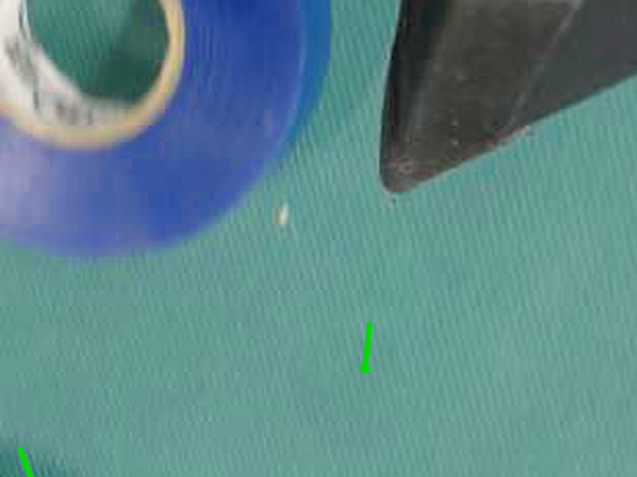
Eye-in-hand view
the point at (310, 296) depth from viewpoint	23.7 cm
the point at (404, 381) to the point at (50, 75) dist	8.1 cm
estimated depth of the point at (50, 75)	23.2 cm
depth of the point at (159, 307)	24.5 cm
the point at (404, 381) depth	23.7 cm
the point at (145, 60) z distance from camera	23.0 cm
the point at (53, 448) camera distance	25.9 cm
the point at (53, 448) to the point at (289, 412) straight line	4.8 cm
